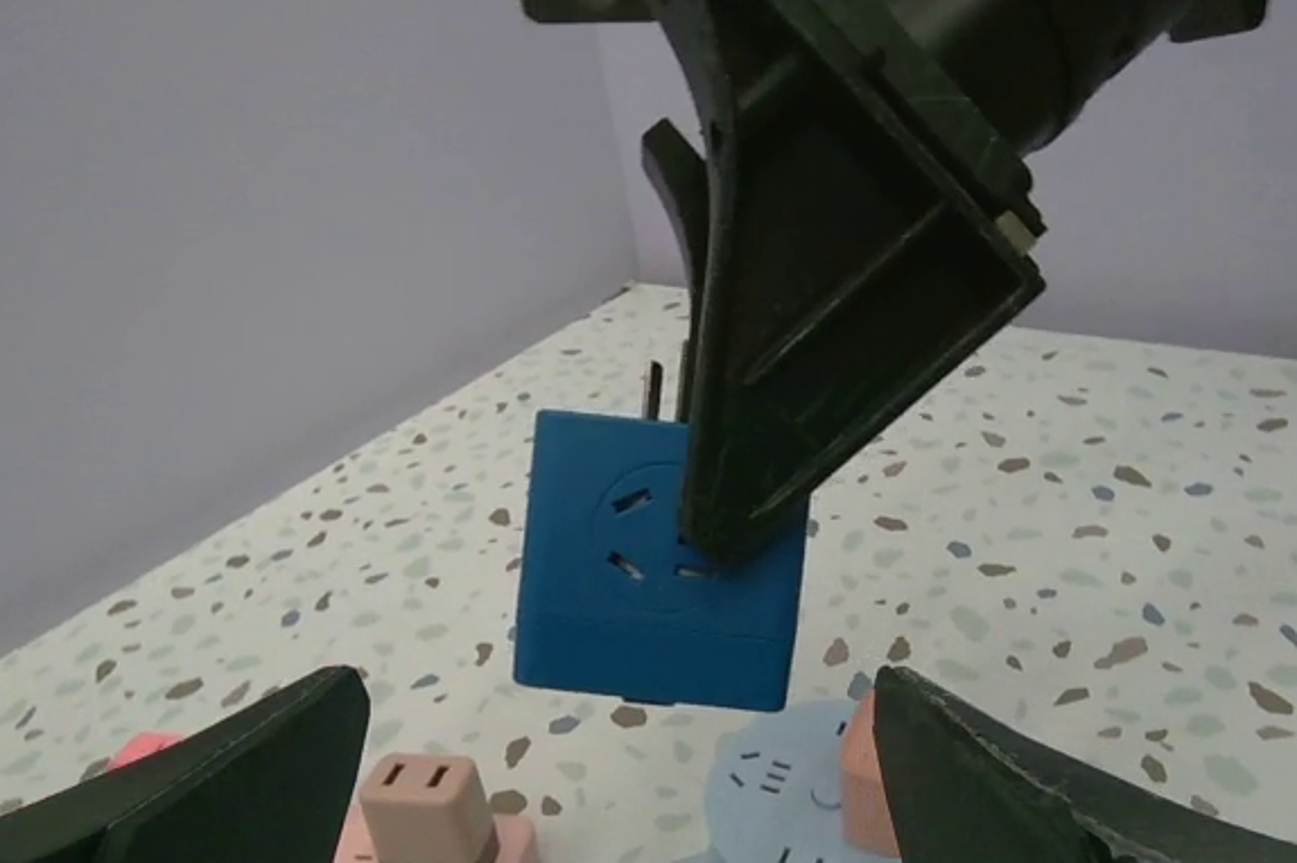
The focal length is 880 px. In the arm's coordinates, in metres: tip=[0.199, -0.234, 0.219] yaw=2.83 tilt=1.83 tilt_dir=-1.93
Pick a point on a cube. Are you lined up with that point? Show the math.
Cube: pixel (656, 556)
Spot straight below the gripper: below the picture
Gap right in the picture ≈ 0.006 m
Gap up in the picture ≈ 0.037 m
Picture right, in the arm's axes = (cos(yaw), sin(yaw)) = (cos(2.83), sin(2.83)) = (-0.952, 0.307)
Picture up, in the arm's axes = (-sin(yaw), cos(yaw)) = (-0.307, -0.952)
Move = gap right · picture right + gap up · picture up = 0.006 · (-0.952, 0.307) + 0.037 · (-0.307, -0.952) = (-0.017, -0.033) m
Goal = tip + move = (0.199, -0.234) + (-0.017, -0.033) = (0.182, -0.267) m
Distance to move = √((-0.017)² + (-0.033)²) = 0.037 m
Lined up (within 0.02 m)? 0.037 ≥ 0.02, so no
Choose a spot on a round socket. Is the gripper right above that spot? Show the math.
Round socket: pixel (798, 816)
Spot straight below the gripper: below the picture
Gap right in the picture ≈ 0.029 m
Gap up in the picture ≈ 0.112 m
Picture right, in the arm's axes = (cos(yaw), sin(yaw)) = (cos(2.83), sin(2.83)) = (-0.952, 0.307)
Picture up, in the arm's axes = (-sin(yaw), cos(yaw)) = (-0.307, -0.952)
Move = gap right · picture right + gap up · picture up = 0.029 · (-0.952, 0.307) + 0.112 · (-0.307, -0.952) = (-0.062, -0.098) m
Goal = tip + move = (0.199, -0.234) + (-0.062, -0.098) = (0.137, -0.332) m
Distance to move = √((-0.062)² + (-0.098)²) = 0.116 m
Lined up (within 0.02 m)? 0.116 ≥ 0.02, so no
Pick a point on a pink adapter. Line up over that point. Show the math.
Pink adapter: pixel (425, 823)
Spot straight below the gripper: below the picture
Gap right in the picture ≈ -0.102 m
Gap up in the picture ≈ 0.097 m
Picture right, in the arm's axes = (cos(yaw), sin(yaw)) = (cos(2.83), sin(2.83)) = (-0.952, 0.307)
Picture up, in the arm's axes = (-sin(yaw), cos(yaw)) = (-0.307, -0.952)
Move = gap right · picture right + gap up · picture up = -0.102 · (-0.952, 0.307) + 0.097 · (-0.307, -0.952) = (0.067, -0.124) m
Goal = tip + move = (0.199, -0.234) + (0.067, -0.124) = (0.266, -0.358) m
Distance to move = √(0.067² + (-0.124)²) = 0.141 m
Lined up already (within 0.02 m)? 0.141 ≥ 0.02, so no
